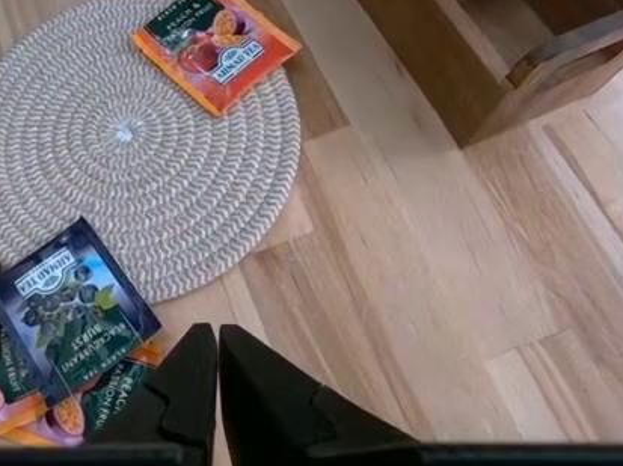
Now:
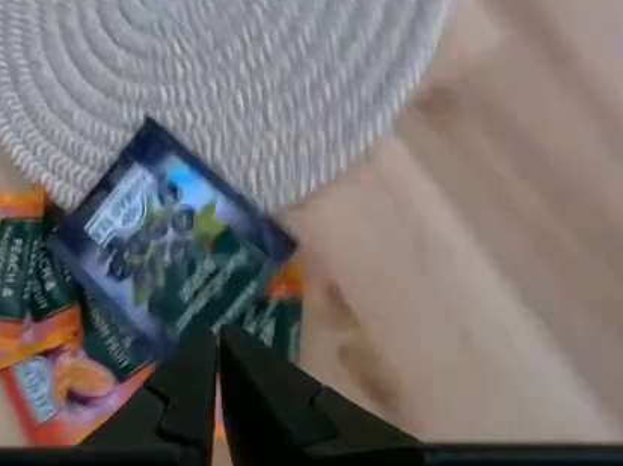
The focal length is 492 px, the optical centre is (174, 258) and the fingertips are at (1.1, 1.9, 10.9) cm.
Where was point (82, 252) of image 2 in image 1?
[7, 299]
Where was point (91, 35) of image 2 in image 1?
[57, 151]
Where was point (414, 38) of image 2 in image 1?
[261, 214]
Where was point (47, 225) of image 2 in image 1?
out of view
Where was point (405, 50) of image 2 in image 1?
[254, 219]
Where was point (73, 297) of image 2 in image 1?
out of view
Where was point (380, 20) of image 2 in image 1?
[244, 196]
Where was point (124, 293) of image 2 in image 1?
[31, 336]
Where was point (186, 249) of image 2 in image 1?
[84, 314]
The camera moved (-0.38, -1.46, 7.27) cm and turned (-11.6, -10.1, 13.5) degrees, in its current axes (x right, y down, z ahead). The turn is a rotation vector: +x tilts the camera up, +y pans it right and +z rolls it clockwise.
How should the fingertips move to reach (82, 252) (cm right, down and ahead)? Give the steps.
Match in image 1: (7, 299)
Lens distortion: small
With the camera's turn undone = (7, 299) rotated by (11.6, 10.1, -13.5) degrees = (101, 226)
Disparity in y = 226 - 252 = -26 px
Pixels from centre = 226 - 258 = -32 px
Depth = (focal length * move down - pixels from centre * move ahead) / disparity = (492 * (-1.46) - (-32) * 7.27) / (-26) = (-718.32 - (-232.64)) / (-26) = -485.68 / (-26) = 18.7 cm
Right of the camera = (x - centre x) * depth / focal length = (82 - 174) * 18.7 / 492 = -3.5 cm
Down from the camera = (y - centre y) * depth / focal length = (252 - 258) * 18.7 / 492 = -0.2 cm
Offset = (right, down, depth) - fingertips = (-3.5, -0.2, 18.7) - (1.1, 1.9, 10.9) = (-4.6, -2.1, 7.8) cm
Between the fingers? no
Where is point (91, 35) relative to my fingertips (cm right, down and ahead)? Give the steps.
Match in image 1: (57, 151)
Lens distortion: small
With the camera's turn undone = (57, 151) rotated by (11.6, 10.1, -13.5) degrees = (107, 68)
Disparity in y = 68 - 35 = 33 px
Pixels from centre = 68 - 258 = -190 px
Depth = (focal length * move down - pixels from centre * move ahead) / disparity = (492 * (-1.46) - (-190) * 7.27) / 33 = (-718.32 - (-1381.3)) / 33 = 662.98 / 33 = 20.1 cm
Right of the camera = (x - centre x) * depth / focal length = (91 - 174) * 20.1 / 492 = -3.4 cm
Down from the camera = (y - centre y) * depth / focal length = (35 - 258) * 20.1 / 492 = -9.1 cm
Offset = (right, down, depth) - fingertips = (-3.4, -9.1, 20.1) - (1.1, 1.9, 10.9) = (-4.5, -11.0, 9.2) cm
Between the fingers? no
